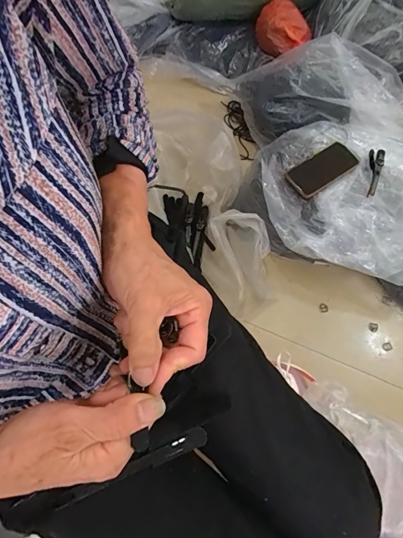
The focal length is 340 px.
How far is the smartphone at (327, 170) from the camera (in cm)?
74.8
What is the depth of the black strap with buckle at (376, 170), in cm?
75.7
